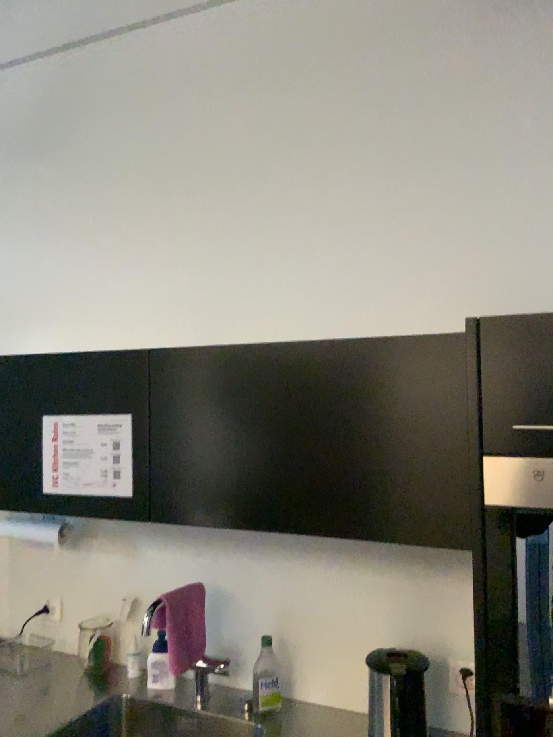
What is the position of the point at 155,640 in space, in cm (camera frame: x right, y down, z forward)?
(-38, 84, 200)

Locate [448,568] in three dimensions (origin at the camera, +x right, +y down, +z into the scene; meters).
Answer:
(0.44, 0.51, 1.65)

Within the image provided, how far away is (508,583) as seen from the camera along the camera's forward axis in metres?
1.06

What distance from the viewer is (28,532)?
83.7 inches

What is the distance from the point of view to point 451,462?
4.25 feet

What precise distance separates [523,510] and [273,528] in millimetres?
638

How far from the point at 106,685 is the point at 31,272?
4.62ft

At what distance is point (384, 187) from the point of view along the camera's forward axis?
176 cm

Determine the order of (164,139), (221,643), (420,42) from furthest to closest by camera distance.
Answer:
(164,139) > (221,643) > (420,42)

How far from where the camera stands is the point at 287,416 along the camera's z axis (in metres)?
1.49

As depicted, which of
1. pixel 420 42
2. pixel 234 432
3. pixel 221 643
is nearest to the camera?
pixel 234 432

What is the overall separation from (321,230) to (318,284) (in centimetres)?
16

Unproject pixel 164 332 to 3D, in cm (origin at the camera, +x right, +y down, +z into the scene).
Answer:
(-35, -11, 203)

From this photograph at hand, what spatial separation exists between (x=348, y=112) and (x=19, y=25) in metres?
1.38

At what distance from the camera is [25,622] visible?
225 cm

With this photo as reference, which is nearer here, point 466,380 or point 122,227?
point 466,380

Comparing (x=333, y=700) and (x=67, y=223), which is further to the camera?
(x=67, y=223)

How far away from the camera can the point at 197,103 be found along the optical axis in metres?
2.03

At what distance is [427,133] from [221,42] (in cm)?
75

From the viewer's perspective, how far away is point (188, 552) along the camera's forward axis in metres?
2.00

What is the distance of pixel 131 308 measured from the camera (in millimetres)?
2100

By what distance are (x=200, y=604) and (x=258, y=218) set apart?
3.74 ft

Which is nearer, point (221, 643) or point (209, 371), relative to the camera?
point (209, 371)
